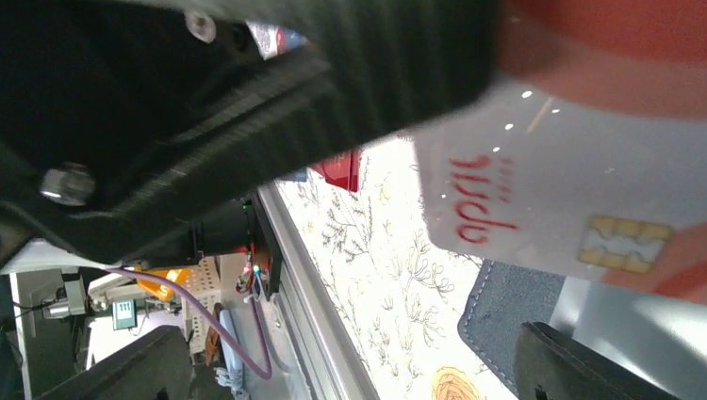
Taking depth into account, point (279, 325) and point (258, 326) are 10.9 centimeters apart.
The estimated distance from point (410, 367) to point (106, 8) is 19.1 centimeters.
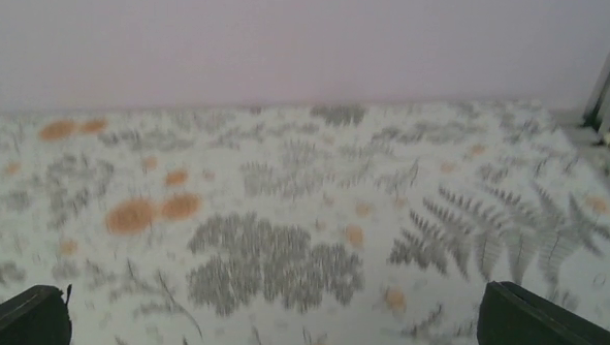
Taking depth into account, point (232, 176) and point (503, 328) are 31.2 centimeters apart.
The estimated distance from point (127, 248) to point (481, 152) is 30.6 centimeters.
